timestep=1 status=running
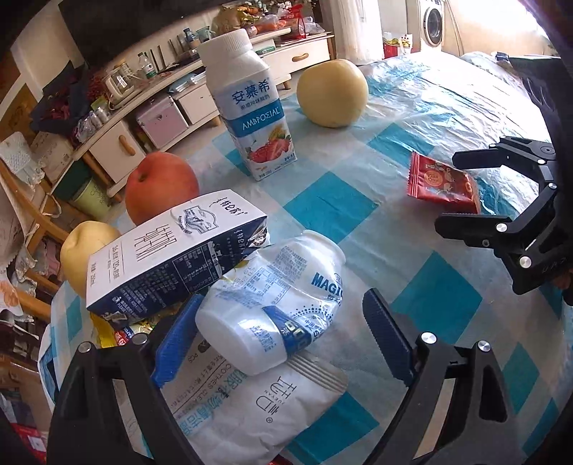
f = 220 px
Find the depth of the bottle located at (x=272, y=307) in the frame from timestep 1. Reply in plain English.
It's 9.5 cm away.
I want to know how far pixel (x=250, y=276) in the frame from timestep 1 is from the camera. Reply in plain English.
Somewhere near 11.5 cm.
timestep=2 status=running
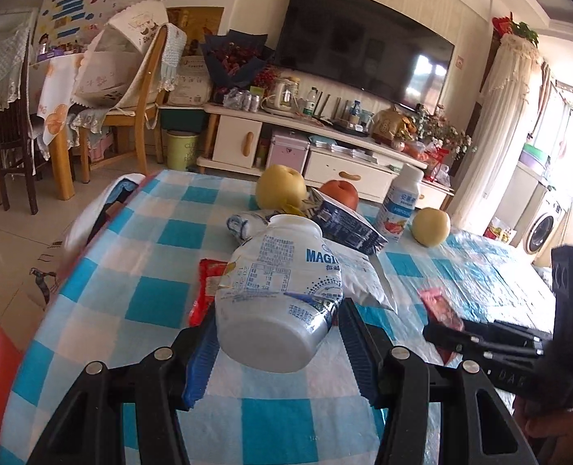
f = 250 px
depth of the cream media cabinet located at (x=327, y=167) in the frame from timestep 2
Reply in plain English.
146.5 cm or so.
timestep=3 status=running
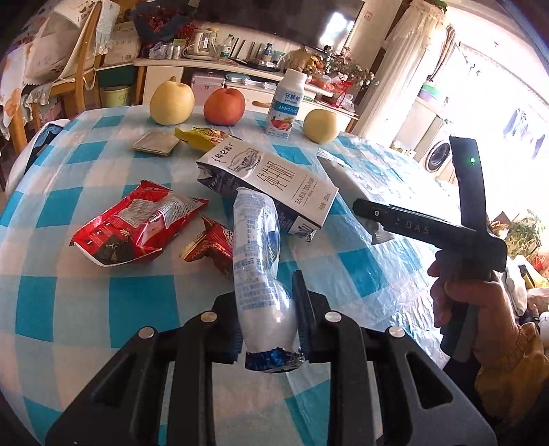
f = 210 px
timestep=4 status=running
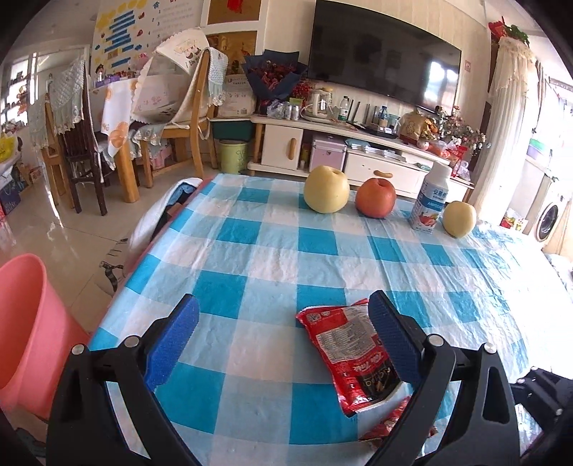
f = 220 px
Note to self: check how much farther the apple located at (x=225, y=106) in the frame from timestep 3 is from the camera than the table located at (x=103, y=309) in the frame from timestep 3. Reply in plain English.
That's about 20.9 cm.
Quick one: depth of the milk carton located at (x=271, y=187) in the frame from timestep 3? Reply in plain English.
18.0 cm, roughly.
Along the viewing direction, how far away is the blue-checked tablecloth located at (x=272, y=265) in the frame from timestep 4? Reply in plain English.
26.3 cm.
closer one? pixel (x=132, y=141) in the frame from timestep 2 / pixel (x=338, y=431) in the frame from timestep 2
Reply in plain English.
Pixel (x=338, y=431) in the frame from timestep 2.
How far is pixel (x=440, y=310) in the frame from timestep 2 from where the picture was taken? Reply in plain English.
I'd estimate 18.2 cm.
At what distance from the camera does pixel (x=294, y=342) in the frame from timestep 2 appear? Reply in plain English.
9.1 cm from the camera.
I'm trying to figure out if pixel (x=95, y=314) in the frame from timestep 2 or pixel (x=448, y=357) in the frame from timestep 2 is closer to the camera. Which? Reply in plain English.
Pixel (x=448, y=357) in the frame from timestep 2.
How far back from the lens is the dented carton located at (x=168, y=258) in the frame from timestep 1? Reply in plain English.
About 11.0 cm.
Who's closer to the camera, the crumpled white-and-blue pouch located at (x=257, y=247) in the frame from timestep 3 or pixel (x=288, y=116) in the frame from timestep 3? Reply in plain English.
It's the crumpled white-and-blue pouch located at (x=257, y=247) in the frame from timestep 3.
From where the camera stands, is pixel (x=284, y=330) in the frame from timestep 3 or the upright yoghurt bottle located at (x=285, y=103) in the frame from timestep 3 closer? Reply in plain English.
Closer: pixel (x=284, y=330) in the frame from timestep 3
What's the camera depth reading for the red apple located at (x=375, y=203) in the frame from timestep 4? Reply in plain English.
Depth: 35.8 cm.
